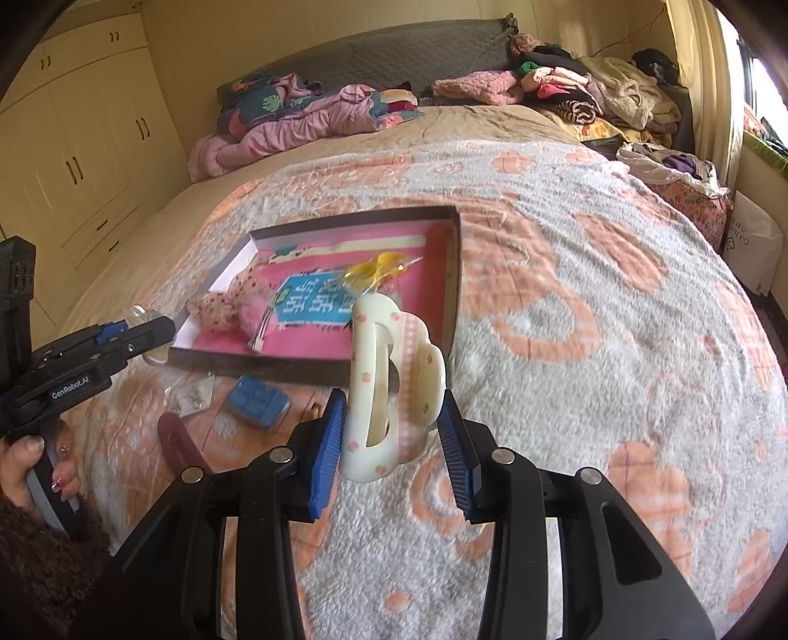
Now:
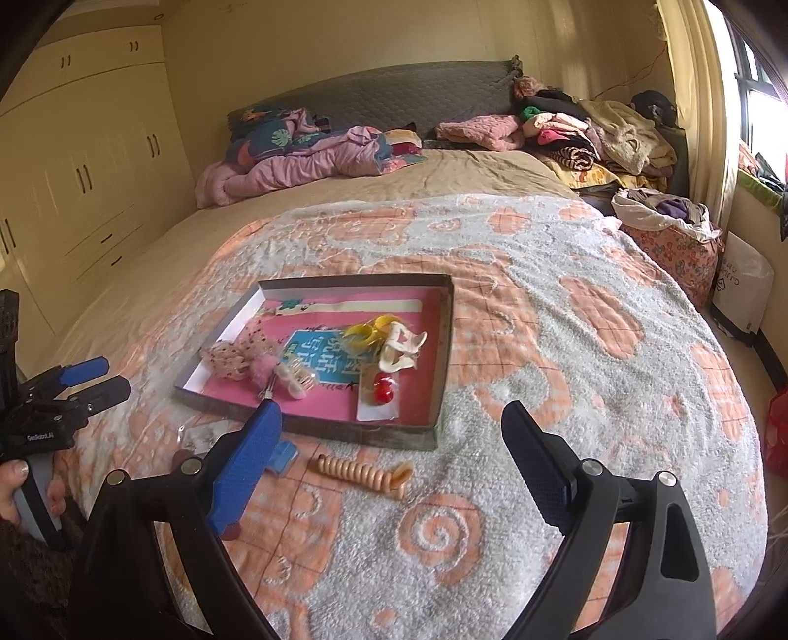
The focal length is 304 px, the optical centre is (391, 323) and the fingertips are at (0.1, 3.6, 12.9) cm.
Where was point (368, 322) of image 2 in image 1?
[368, 261]
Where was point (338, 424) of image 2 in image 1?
[335, 366]
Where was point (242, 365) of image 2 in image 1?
[229, 313]
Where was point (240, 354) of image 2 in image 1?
[228, 303]
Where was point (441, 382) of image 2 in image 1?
[452, 316]
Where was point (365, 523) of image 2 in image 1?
[369, 484]
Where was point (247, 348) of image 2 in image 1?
[237, 296]
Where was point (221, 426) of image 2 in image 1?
[207, 382]
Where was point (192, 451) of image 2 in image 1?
[178, 413]
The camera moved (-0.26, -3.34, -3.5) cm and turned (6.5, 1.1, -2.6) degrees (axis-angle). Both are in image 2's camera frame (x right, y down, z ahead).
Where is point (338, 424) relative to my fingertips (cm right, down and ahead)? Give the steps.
Match in image 1: (335, 366)
Lens distortion: too large to triangulate
Depth ≈ 23.2 cm
Right of the camera ≈ -4.2 cm
Down from the camera ≈ 8.1 cm
From the fingertips = (right, down, depth) - fingertips = (-4.2, 8.1, 23.2) - (0.1, 3.6, 12.9) = (-4.3, 4.5, 10.3) cm
Between the fingers? no
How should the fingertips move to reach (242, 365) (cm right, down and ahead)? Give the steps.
Match in image 1: (229, 313)
Lens distortion: too large to triangulate
Depth ≈ 30.4 cm
Right of the camera ≈ -16.5 cm
Down from the camera ≈ 4.7 cm
From the fingertips = (right, down, depth) - fingertips = (-16.5, 4.7, 30.4) - (0.1, 3.6, 12.9) = (-16.6, 1.1, 17.5) cm
Between the fingers? no
